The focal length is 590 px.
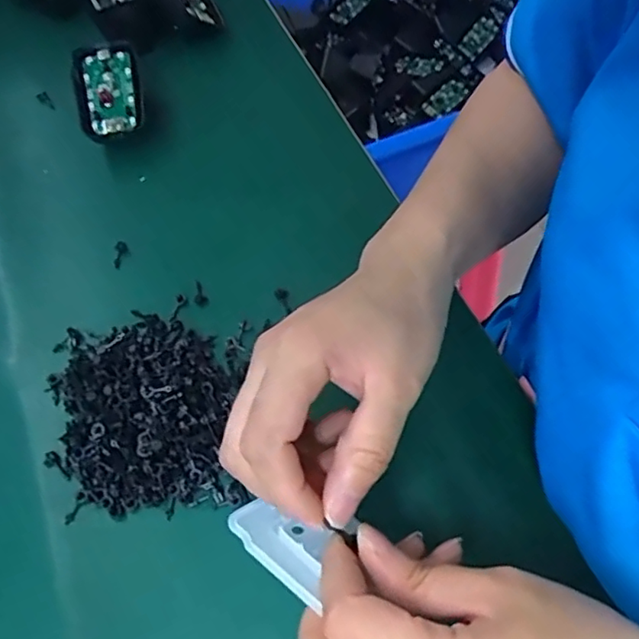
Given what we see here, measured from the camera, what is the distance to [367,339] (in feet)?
0.72

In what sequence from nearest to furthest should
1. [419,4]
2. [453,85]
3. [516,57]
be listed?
[516,57] < [453,85] < [419,4]

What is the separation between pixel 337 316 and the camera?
0.23 meters

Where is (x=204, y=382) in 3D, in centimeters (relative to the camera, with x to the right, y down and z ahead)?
(-6.0, 3.3, 30.8)

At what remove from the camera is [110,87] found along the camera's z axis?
408 millimetres

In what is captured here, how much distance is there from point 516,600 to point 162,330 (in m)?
0.23

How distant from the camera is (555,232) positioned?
241mm

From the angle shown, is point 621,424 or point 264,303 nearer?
point 621,424

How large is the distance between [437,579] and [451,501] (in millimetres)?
83

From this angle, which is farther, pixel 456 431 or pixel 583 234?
pixel 456 431

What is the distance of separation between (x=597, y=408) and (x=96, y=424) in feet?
0.76

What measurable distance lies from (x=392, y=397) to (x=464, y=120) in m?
0.20

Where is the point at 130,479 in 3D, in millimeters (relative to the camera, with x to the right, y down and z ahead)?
(-92, 78, 288)

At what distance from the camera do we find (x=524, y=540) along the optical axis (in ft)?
0.89

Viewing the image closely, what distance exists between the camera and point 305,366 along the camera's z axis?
21.4 cm

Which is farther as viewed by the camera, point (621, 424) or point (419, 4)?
point (419, 4)

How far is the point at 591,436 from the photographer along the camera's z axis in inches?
8.55

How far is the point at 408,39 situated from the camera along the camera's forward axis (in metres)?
0.81

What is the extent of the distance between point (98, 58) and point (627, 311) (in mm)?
374

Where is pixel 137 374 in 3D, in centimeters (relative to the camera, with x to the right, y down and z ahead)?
(-9.6, 2.9, 31.2)

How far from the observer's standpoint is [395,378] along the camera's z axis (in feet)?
0.74

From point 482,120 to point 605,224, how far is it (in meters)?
0.16

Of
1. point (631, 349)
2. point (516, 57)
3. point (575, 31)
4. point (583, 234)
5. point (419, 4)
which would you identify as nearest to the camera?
point (631, 349)
